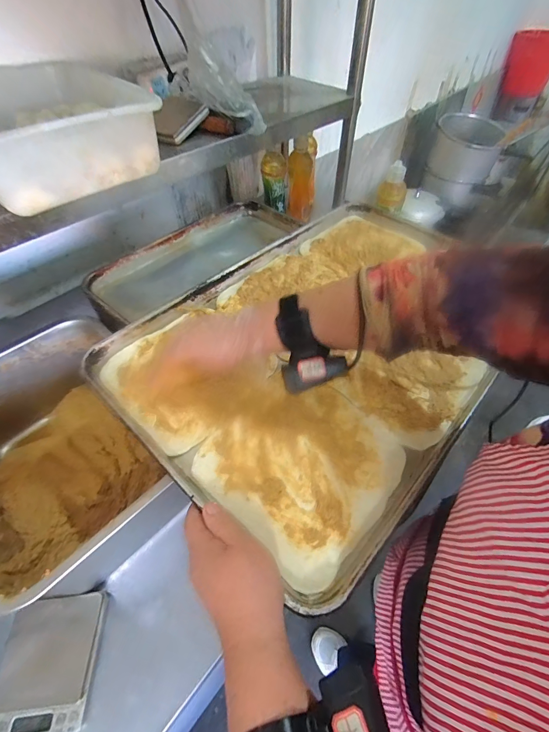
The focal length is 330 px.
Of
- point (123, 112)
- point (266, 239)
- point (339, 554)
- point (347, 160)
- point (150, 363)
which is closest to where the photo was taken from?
point (339, 554)

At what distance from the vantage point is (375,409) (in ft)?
1.287

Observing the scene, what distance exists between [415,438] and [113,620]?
1.461 feet

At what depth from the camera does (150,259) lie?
0.631 meters

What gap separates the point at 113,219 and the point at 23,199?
0.465 meters

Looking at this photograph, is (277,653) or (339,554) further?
(339,554)

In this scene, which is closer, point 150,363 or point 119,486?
point 150,363

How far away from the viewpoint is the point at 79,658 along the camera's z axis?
39.6 centimetres

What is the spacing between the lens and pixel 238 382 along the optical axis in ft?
1.355

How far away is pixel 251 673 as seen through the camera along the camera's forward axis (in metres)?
0.214

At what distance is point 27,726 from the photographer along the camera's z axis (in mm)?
362

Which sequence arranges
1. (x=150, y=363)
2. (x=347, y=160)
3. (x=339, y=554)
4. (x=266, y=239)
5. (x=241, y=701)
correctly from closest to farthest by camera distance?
1. (x=241, y=701)
2. (x=339, y=554)
3. (x=150, y=363)
4. (x=266, y=239)
5. (x=347, y=160)

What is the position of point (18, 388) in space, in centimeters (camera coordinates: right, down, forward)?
(-40.8, 3.8, 55.3)

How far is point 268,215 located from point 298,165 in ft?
0.892

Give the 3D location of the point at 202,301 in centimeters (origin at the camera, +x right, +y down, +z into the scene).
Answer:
(-10.9, -9.8, 51.5)

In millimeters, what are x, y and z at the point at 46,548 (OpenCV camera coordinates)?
(-279, 224, 419)

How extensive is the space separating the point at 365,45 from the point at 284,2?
24.6 cm

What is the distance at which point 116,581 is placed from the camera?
45.3 cm

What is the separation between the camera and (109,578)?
17.83 inches

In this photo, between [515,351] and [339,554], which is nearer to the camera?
[515,351]

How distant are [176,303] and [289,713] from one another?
1.462ft

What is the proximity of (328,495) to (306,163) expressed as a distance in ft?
2.872

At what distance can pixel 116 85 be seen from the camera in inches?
21.16
